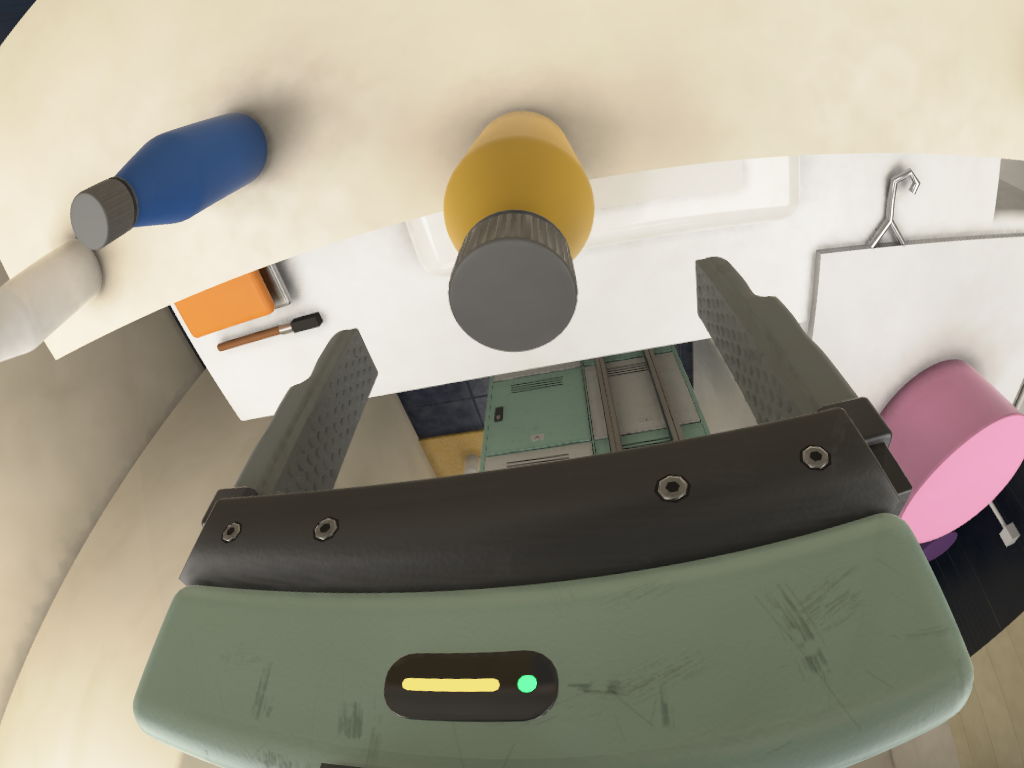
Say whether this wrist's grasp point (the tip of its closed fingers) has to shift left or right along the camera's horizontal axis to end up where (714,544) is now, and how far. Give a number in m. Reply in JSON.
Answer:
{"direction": "right", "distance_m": 0.019}

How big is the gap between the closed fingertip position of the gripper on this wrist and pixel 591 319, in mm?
709

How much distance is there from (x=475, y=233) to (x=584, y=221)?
0.198 ft

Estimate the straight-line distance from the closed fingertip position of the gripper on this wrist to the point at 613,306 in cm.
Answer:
70.3

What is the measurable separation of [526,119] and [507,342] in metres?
0.162

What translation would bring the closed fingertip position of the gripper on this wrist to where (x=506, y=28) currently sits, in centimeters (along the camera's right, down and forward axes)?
(-0.8, -20.6, 9.5)

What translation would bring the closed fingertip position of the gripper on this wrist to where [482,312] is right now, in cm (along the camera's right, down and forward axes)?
(-1.2, 0.2, -2.4)

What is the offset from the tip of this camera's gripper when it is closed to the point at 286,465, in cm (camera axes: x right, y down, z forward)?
(-5.8, 4.1, -4.7)

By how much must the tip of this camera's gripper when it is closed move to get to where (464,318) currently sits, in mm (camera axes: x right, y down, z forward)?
(-17, 3, -22)

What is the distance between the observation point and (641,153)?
0.294m

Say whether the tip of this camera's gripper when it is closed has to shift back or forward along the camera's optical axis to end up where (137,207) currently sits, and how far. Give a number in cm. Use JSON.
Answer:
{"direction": "forward", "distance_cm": 3.4}

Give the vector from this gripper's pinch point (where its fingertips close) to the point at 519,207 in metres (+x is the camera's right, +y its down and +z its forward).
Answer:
(-0.002, -0.034, -0.009)

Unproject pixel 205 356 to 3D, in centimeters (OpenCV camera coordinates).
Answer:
(-68.6, -6.2, 91.6)

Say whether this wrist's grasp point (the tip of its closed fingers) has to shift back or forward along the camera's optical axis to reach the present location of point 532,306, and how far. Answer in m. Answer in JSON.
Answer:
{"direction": "back", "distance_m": 0.025}

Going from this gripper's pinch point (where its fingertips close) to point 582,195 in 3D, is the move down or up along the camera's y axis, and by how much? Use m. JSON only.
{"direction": "up", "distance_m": 0.050}

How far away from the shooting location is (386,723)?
0.133ft

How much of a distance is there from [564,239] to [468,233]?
0.095ft

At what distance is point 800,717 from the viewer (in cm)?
3.1

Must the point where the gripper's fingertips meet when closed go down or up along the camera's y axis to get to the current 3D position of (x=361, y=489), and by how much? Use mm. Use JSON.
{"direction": "down", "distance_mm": 38}

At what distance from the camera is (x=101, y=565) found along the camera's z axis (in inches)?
40.47
